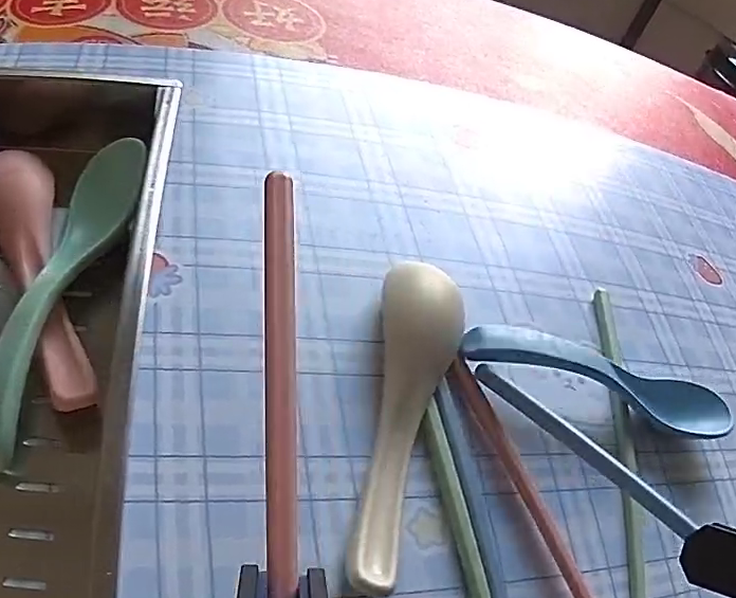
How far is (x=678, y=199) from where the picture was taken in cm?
44.7

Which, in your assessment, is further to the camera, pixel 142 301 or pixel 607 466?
pixel 607 466

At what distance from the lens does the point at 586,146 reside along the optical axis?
44.0 cm

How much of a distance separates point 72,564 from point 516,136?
14.09 inches

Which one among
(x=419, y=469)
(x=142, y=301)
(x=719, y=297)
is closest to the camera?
(x=142, y=301)

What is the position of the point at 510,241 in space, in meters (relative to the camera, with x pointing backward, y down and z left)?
(-0.332, -0.031, -0.073)

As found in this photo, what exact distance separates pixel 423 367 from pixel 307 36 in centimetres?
27.3

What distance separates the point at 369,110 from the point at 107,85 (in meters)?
0.160

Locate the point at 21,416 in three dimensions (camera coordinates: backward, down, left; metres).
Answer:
(-0.190, 0.036, 0.113)

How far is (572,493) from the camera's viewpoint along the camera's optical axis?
244 millimetres

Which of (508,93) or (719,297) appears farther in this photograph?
(508,93)

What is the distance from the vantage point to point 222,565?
0.182 metres

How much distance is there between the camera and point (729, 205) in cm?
48.2

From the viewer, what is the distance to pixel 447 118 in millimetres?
395

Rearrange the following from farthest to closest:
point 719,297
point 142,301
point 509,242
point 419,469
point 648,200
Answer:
point 648,200 → point 719,297 → point 509,242 → point 419,469 → point 142,301

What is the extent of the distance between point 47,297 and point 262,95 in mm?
194

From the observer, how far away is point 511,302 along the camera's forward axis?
11.88 inches

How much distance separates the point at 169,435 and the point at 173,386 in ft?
0.063

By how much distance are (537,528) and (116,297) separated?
17.8cm

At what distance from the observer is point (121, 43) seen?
0.349 metres

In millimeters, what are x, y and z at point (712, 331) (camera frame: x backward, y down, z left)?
(-354, 11, -208)

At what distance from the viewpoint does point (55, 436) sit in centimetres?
18.9

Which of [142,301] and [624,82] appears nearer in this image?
[142,301]
